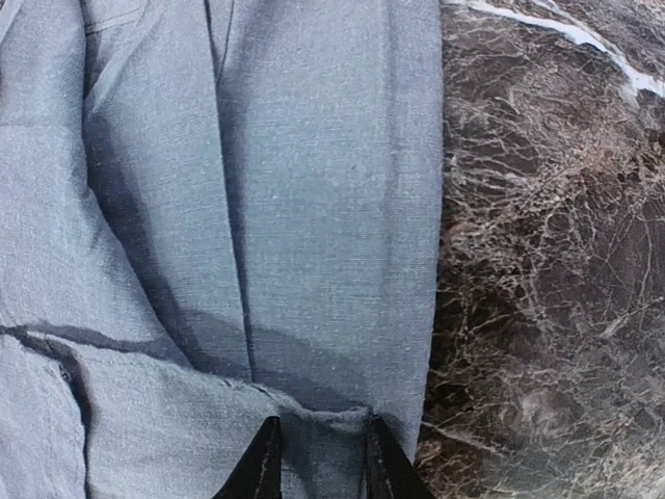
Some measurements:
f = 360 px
### sideways + vertical offset from gripper axis to the grey shirt near (312, 208)
No need to be exact.
left by 0 cm, then up by 5 cm

### What is the remaining forward travel for the fingers to reach the grey shirt near (312, 208)? No need to be exact.
3 cm

